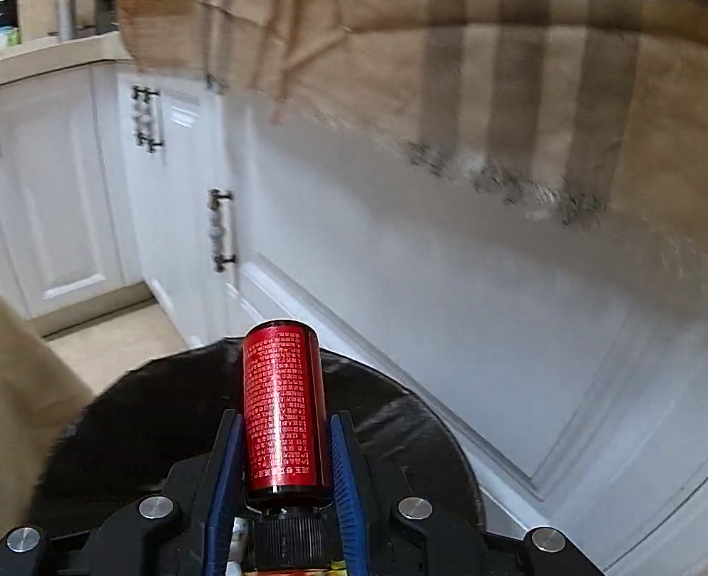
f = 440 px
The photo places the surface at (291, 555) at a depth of 0.091m.
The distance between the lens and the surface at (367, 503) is 0.081m.
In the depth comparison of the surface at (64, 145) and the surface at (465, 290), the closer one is the surface at (465, 290).
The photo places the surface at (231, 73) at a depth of 0.321m.
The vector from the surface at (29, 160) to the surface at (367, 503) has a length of 1.082m.
